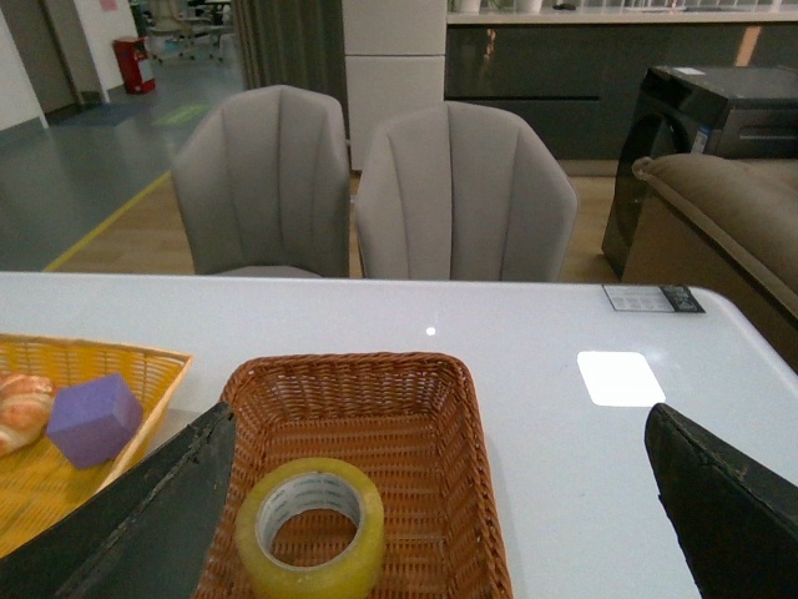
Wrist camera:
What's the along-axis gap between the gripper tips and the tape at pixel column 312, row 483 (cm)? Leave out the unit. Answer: 20.6
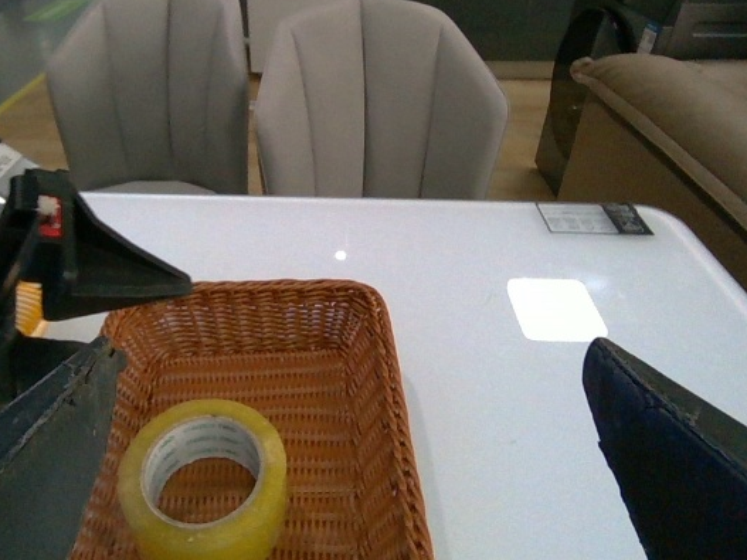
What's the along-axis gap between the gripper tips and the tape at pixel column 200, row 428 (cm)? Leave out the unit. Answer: 20.4
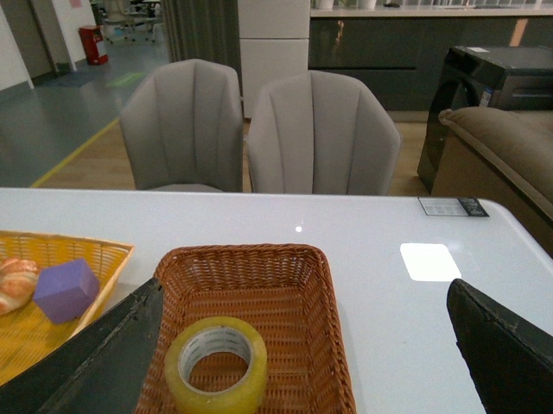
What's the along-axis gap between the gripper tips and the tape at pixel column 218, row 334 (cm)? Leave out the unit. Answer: 20.6
